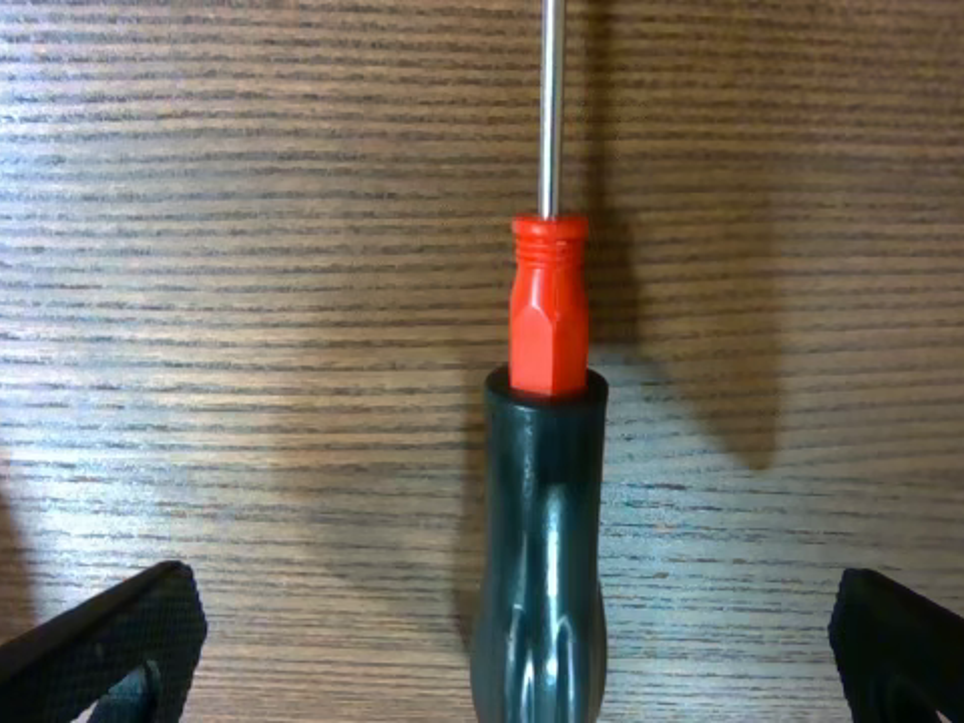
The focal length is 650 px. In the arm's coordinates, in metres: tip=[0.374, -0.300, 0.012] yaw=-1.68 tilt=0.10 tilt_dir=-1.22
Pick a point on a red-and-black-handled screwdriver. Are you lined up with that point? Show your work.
Red-and-black-handled screwdriver: pixel (539, 645)
Spot straight below the gripper: (515, 587)
Error right in the image ≈ 0.003 m
Error up in the image ≈ -0.011 m
Image right, in the arm's axes = (cos(yaw), sin(yaw)) = (cos(-1.68), sin(-1.68)) = (-0.109, -0.994)
Image up, in the arm's axes = (-sin(yaw), cos(yaw)) = (0.994, -0.109)
Move = error right × image right + error up × image up = 0.003 × (-0.109, -0.994) + (-0.011) × (0.994, -0.109) = (-0.011, -0.002) m
Goal = tip + move = (0.374, -0.300) + (-0.011, -0.002) = (0.363, -0.302) m
Length of the move = √((-0.011)² + (-0.002)²) = 0.011 m
Lined up (within 0.02 m)? 0.011 < 0.02, so yes
